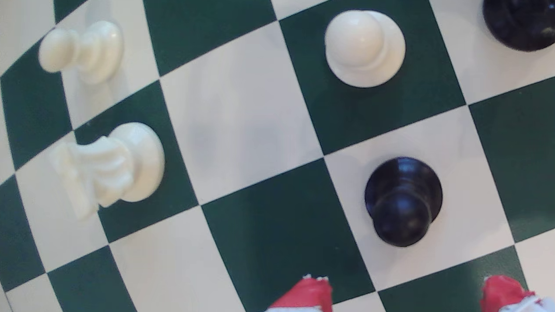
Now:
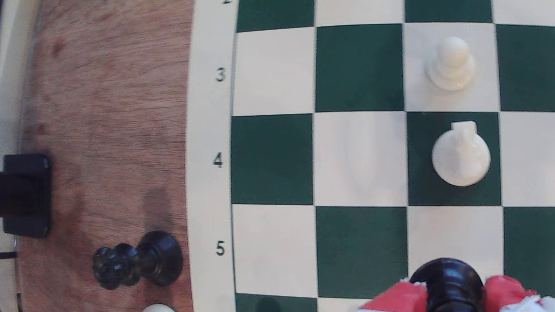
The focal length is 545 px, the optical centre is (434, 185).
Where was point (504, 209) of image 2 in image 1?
[211, 208]
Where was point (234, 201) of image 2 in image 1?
[11, 290]
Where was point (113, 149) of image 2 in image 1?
out of view
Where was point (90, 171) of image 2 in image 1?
out of view
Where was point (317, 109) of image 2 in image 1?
[19, 169]
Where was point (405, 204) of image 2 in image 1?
[113, 242]
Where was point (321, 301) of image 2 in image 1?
out of view
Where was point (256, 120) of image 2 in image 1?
out of view
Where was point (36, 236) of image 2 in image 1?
out of view
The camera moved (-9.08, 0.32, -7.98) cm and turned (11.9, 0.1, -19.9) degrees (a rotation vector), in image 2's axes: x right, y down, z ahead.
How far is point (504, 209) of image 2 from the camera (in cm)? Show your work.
In image 1: (211, 208)
Lens distortion: too large to triangulate
Depth by eye: about 21.2 cm
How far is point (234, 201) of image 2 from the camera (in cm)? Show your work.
In image 1: (11, 290)
Lens distortion: too large to triangulate
Depth by eye: about 21.2 cm
